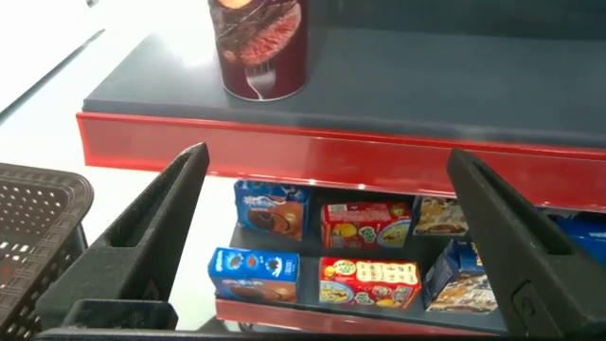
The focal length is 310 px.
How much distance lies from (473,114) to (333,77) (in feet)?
0.351

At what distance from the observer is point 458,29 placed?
0.977ft

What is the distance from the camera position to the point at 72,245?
258 millimetres

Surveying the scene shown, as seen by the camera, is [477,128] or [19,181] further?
[19,181]

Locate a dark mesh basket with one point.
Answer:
(39, 227)

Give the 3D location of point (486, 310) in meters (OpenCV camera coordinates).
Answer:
(0.301, 0.224, 0.505)

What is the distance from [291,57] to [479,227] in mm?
163

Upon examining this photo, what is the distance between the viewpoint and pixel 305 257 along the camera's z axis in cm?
59.7

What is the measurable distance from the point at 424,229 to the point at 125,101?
56.0 centimetres

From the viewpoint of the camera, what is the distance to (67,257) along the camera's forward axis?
0.850ft

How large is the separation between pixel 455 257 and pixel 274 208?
0.315 metres

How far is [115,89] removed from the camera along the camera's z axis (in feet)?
0.786

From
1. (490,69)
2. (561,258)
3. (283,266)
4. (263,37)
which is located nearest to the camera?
(561,258)

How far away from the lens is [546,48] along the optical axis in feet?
0.901

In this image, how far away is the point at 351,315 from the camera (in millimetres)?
524

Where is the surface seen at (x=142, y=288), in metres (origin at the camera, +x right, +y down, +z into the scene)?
(-0.040, 0.028, 0.075)

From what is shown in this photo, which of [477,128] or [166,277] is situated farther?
[477,128]

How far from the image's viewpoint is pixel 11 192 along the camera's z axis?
0.886 ft
